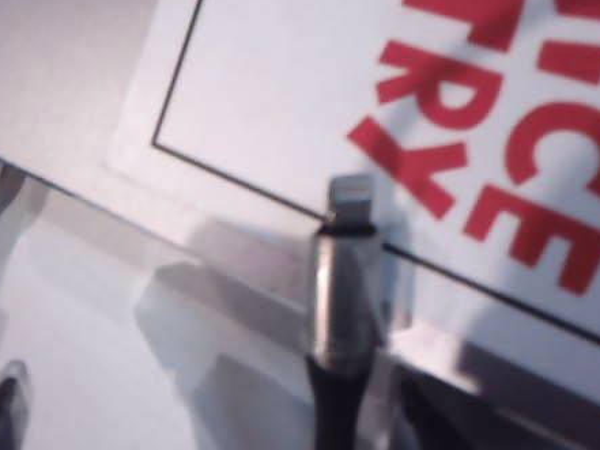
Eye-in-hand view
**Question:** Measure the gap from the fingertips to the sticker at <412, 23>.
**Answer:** 6.4 centimeters

